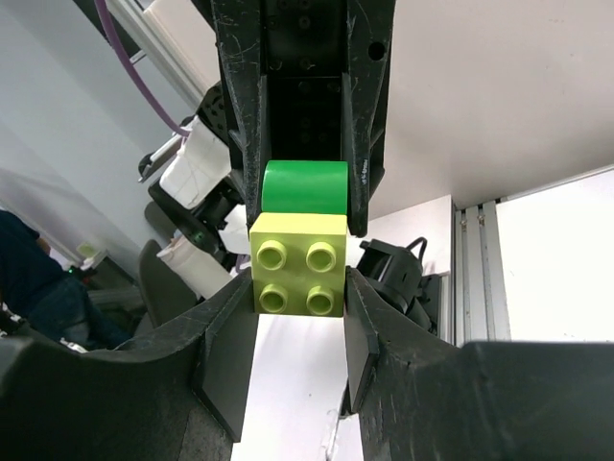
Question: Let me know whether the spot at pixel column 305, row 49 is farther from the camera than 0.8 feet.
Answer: nope

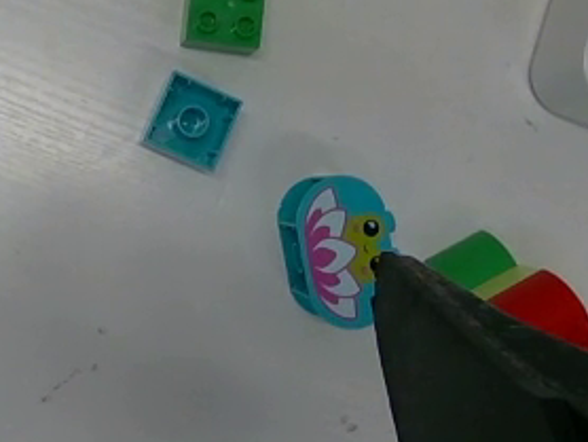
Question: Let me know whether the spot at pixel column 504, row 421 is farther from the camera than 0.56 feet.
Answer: nope

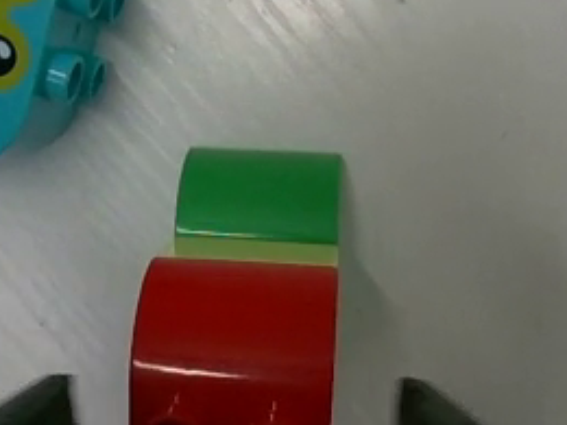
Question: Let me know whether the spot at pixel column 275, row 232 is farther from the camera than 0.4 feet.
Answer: yep

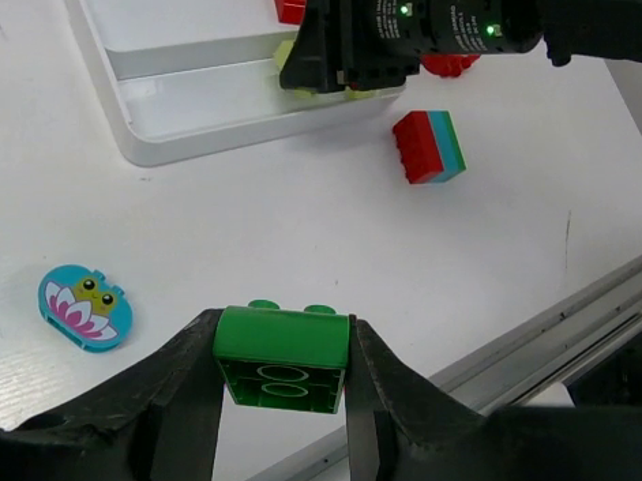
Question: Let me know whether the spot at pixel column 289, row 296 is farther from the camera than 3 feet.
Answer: nope

